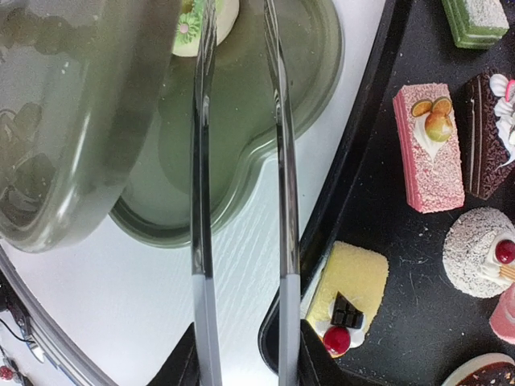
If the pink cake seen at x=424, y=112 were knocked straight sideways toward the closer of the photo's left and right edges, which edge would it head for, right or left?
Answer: right
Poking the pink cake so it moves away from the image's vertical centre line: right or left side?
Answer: left
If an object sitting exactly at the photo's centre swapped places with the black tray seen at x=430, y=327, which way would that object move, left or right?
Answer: right
